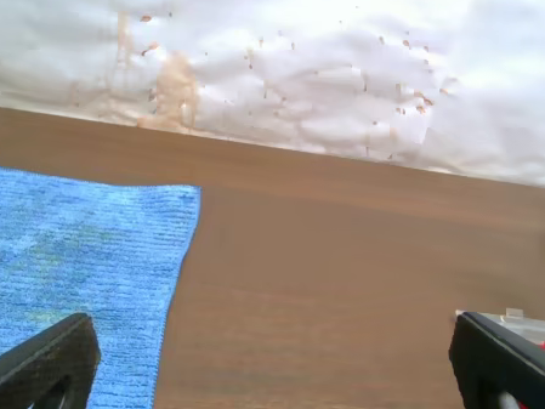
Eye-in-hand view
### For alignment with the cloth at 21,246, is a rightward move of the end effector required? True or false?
False.

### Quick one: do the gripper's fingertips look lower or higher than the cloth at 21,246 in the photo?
Lower.

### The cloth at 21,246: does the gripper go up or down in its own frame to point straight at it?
Down.

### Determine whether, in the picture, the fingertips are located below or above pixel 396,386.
Above.

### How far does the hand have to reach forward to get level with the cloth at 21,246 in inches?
8.0 inches.

